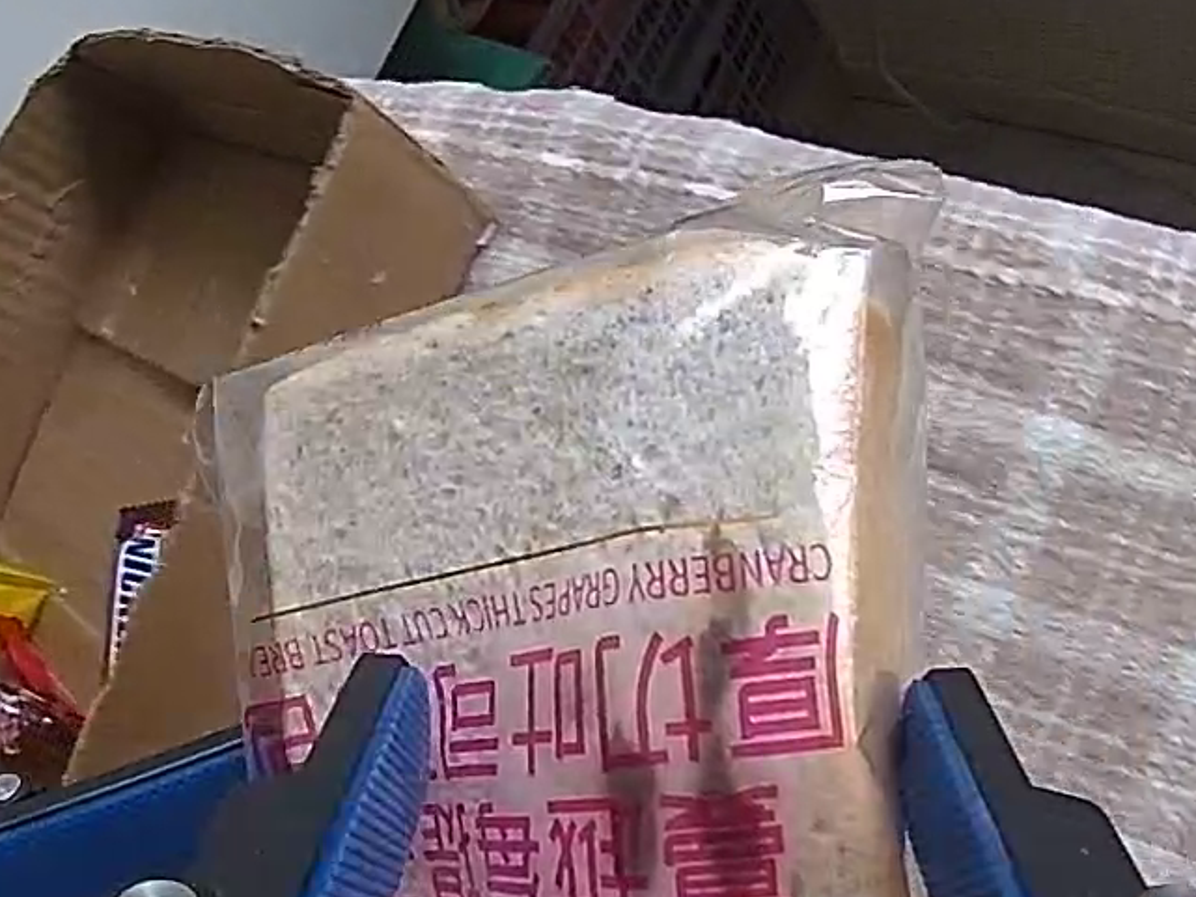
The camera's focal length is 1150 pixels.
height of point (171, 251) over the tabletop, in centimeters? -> Its height is 0.0cm.
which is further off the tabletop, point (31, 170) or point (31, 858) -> It's point (31, 858).
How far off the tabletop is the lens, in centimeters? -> It's 23.1cm up.
